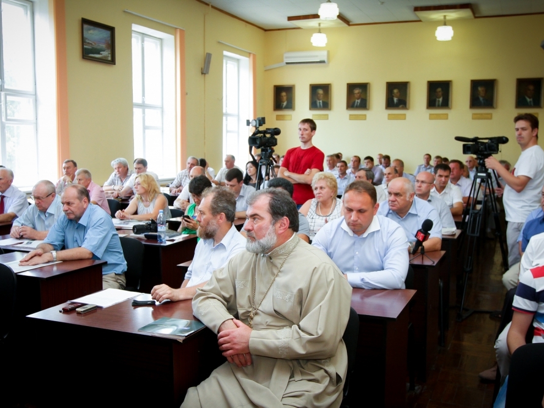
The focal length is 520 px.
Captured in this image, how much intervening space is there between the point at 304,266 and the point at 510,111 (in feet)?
38.6

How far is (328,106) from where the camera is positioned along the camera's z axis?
13.9 m

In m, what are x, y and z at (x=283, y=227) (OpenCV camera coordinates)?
(0.05, 0.11, 2.36)

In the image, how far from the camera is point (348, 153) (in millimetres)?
13789

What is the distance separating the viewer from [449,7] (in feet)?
36.7

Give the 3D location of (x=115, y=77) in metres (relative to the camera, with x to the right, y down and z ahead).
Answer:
(-2.79, -2.25, 9.31)

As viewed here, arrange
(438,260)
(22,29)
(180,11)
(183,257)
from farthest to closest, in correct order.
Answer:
(180,11)
(22,29)
(183,257)
(438,260)

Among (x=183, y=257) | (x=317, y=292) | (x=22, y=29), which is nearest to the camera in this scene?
(x=317, y=292)

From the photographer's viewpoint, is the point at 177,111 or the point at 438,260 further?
the point at 177,111

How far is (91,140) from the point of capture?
886 centimetres

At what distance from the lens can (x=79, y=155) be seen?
28.3ft

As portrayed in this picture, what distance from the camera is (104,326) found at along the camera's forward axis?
90.0 inches

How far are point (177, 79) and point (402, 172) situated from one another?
5.00 metres

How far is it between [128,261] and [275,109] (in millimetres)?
10655

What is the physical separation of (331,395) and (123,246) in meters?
2.61

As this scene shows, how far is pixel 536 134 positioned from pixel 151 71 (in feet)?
25.8

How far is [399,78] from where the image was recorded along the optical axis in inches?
519

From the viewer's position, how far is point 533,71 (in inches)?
474

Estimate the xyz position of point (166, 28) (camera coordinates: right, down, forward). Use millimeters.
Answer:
(-2117, -3531, 10485)

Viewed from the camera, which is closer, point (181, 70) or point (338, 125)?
point (181, 70)

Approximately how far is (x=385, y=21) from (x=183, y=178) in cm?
682

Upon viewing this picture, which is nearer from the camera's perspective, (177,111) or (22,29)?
(22,29)

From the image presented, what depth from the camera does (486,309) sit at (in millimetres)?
5070
